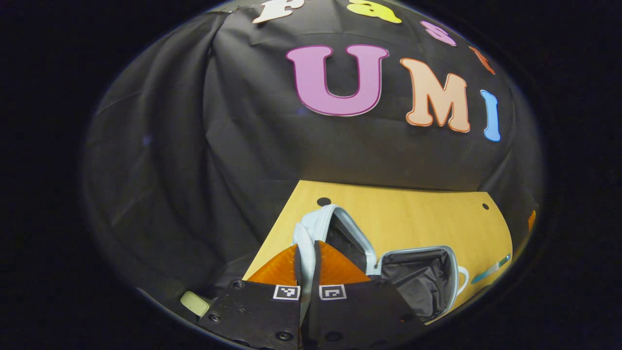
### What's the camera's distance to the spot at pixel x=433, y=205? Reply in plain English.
In this image, the depth of the spot at pixel x=433, y=205 is roughly 0.478 meters.

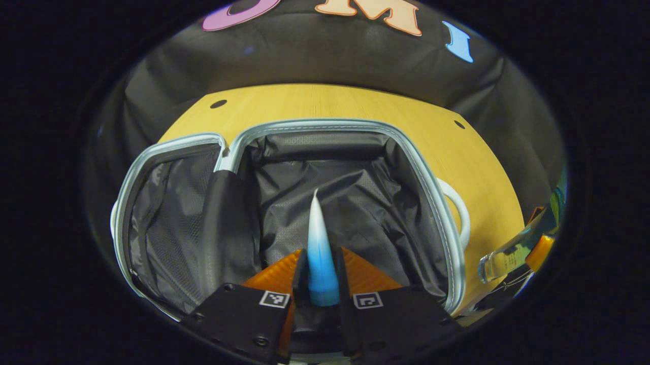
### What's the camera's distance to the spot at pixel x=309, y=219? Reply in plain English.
In this image, the depth of the spot at pixel x=309, y=219 is roughly 0.190 meters.

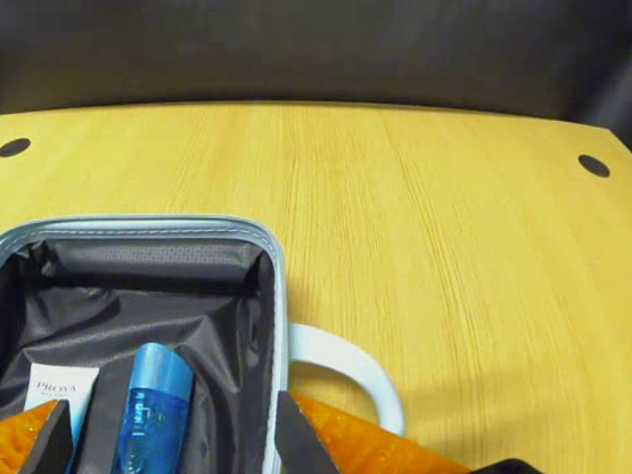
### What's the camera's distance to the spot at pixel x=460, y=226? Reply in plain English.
In this image, the depth of the spot at pixel x=460, y=226 is roughly 0.448 meters.

